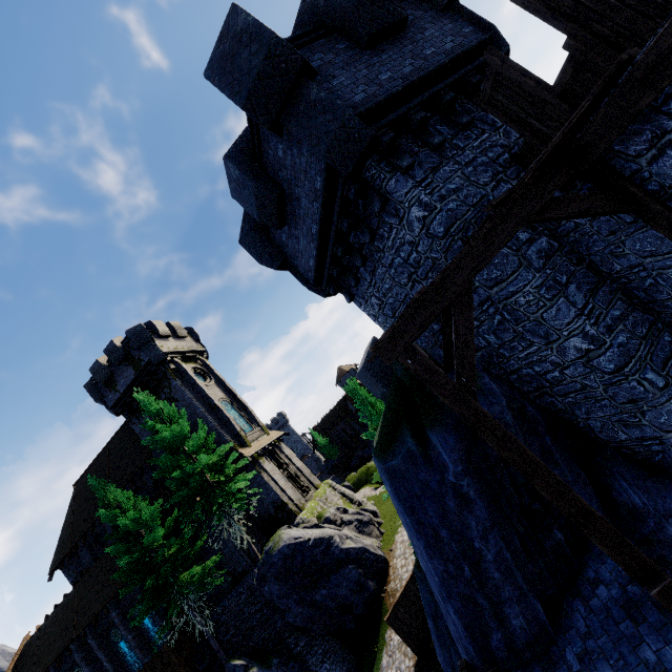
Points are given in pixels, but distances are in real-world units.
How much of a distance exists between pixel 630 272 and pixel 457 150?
12.8 ft

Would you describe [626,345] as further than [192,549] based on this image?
No

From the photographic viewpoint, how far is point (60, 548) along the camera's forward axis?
30.2 m

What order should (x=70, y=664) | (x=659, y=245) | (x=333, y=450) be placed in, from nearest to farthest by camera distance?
(x=659, y=245), (x=70, y=664), (x=333, y=450)

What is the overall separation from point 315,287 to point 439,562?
7.86 meters

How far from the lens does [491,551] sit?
5.55m

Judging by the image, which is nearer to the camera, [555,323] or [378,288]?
[555,323]

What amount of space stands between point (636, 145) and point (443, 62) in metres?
5.22

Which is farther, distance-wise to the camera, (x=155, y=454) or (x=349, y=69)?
(x=155, y=454)

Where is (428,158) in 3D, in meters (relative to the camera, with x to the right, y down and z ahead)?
(1.87, -3.57, 6.75)

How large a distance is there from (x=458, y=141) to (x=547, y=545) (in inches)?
310

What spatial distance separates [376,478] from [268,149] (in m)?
37.0

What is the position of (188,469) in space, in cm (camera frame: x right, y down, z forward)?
(-818, 742, 1862)

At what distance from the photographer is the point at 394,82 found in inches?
266

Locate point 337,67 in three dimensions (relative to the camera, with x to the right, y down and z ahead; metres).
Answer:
(0.03, -5.37, 6.73)

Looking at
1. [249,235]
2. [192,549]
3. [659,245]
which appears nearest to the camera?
[659,245]

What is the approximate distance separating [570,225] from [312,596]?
859 inches

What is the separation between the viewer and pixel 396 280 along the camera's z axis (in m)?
8.36

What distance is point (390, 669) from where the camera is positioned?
1593cm

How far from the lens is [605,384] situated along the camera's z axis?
5918 millimetres

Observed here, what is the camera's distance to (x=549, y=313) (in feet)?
19.1

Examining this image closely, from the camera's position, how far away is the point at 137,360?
27.5m

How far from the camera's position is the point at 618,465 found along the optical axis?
21.4 ft
